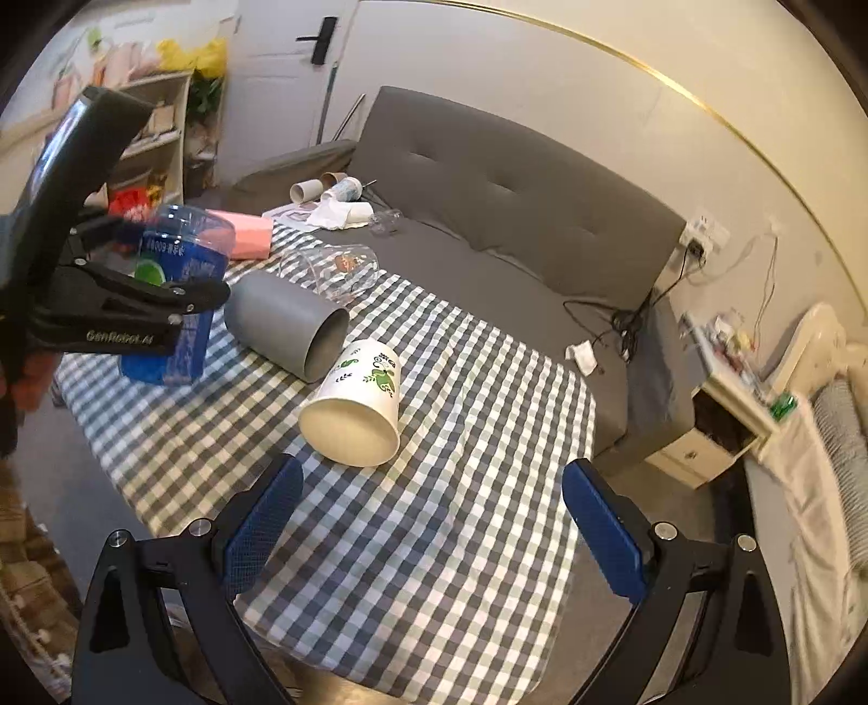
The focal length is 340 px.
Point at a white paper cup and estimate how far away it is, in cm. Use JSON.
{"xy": [357, 407], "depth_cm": 20.8}
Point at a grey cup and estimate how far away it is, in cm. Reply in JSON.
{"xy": [287, 325], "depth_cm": 24.1}
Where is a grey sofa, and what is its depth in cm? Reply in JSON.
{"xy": [488, 216], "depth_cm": 99.4}
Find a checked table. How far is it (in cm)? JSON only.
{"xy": [434, 514], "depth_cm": 23.1}
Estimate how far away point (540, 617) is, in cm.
19.0
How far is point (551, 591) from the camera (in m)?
0.207
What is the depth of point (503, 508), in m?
0.253
